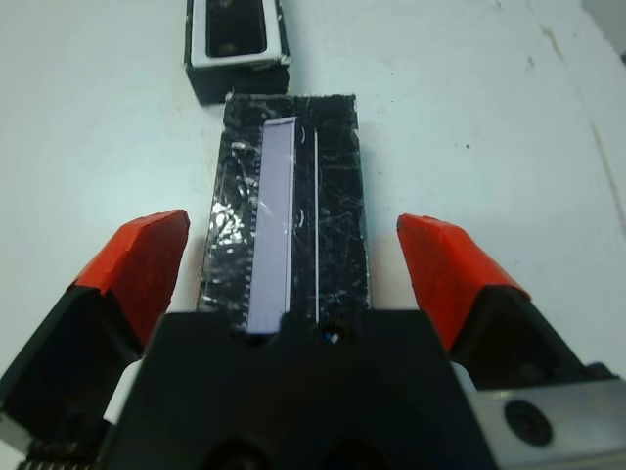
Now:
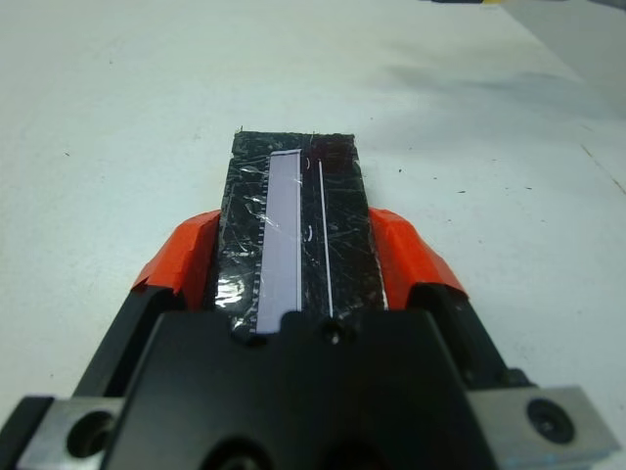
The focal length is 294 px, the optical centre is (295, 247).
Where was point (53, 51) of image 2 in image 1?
out of view
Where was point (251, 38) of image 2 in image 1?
out of view
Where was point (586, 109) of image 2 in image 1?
out of view
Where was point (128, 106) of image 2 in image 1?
out of view
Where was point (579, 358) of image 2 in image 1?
[410, 52]
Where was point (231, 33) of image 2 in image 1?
out of view
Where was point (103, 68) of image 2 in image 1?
out of view
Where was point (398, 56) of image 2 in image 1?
out of view
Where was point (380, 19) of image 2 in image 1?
out of view
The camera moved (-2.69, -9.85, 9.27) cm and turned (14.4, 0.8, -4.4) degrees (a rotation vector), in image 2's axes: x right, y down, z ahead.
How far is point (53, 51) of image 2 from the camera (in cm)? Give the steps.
Match in image 1: out of view, so can't triangulate
Depth ≈ 23.4 cm
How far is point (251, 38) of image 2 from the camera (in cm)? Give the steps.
Match in image 1: out of view, so can't triangulate
Depth ≈ 24.8 cm
